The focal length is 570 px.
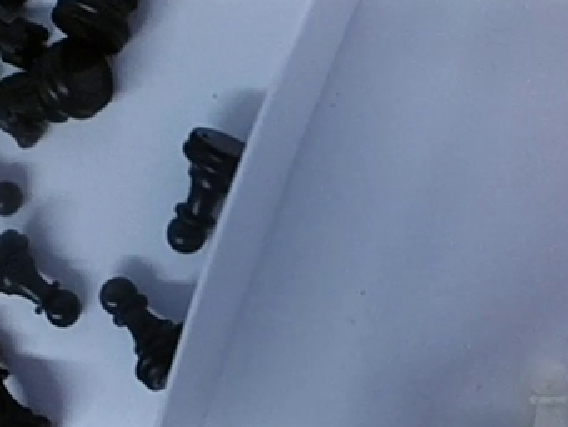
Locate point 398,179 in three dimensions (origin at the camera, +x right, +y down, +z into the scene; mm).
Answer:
(23, -7, 110)

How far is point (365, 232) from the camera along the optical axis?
11.1cm

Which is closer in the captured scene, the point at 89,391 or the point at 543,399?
the point at 543,399

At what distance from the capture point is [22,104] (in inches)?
4.55

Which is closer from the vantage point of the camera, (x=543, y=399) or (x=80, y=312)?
(x=543, y=399)

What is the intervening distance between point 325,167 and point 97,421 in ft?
0.252

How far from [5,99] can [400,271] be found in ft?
0.312

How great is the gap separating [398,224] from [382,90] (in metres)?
0.027

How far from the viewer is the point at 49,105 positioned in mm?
112

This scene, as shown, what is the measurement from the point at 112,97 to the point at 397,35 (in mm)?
61

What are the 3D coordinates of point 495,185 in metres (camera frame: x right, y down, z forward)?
(0.042, -0.006, 0.107)

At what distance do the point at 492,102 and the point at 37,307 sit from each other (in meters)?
0.106

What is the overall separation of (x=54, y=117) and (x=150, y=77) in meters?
0.022

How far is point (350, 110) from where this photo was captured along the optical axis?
11.2cm

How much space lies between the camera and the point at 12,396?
11.9 cm

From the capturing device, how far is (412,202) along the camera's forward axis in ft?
0.360

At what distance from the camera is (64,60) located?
11.0 centimetres

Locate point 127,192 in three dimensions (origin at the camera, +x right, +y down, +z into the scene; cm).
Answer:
(-3.4, -0.5, 11.8)

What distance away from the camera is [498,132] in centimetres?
10.7

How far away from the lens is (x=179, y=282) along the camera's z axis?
0.116 metres
